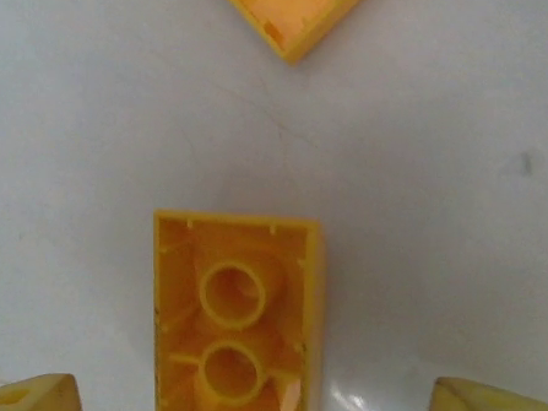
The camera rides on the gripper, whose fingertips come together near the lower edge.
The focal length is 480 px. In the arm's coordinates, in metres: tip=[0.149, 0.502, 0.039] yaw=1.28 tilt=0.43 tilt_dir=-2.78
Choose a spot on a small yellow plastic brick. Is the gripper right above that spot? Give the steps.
Small yellow plastic brick: pixel (239, 279)
Going straight down, the gripper lands at: (255, 399)
Gap right in the picture ≈ -0.005 m
Gap up in the picture ≈ 0.023 m
Picture right, in the arm's axes = (cos(yaw), sin(yaw)) = (cos(1.28), sin(1.28)) = (0.287, 0.958)
Picture up, in the arm's axes = (-sin(yaw), cos(yaw)) = (-0.958, 0.287)
Move = gap right × picture right + gap up × picture up = -0.005 × (0.287, 0.958) + 0.023 × (-0.958, 0.287) = (-0.023, 0.002) m
Goal = tip + move = (0.149, 0.502) + (-0.023, 0.002) = (0.126, 0.504) m
Distance to move = √((-0.023)² + 0.002²) = 0.023 m
Lined up (within 0.02 m)? 0.023 ≥ 0.02, so no
